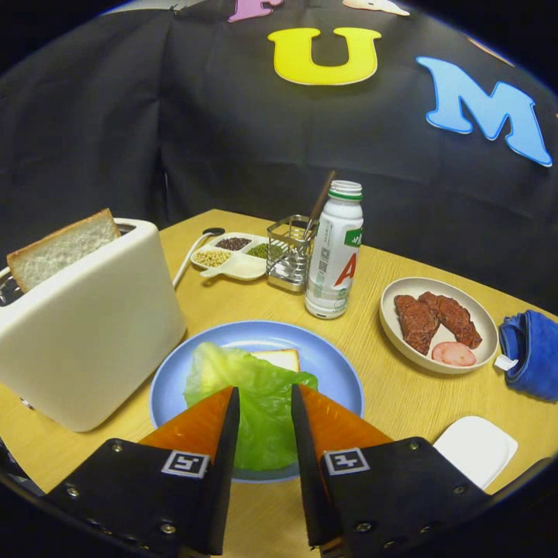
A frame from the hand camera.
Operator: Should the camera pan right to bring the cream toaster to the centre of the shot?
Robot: no
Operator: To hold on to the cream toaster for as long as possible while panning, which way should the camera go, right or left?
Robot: left
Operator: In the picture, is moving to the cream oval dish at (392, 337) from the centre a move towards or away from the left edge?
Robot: away from
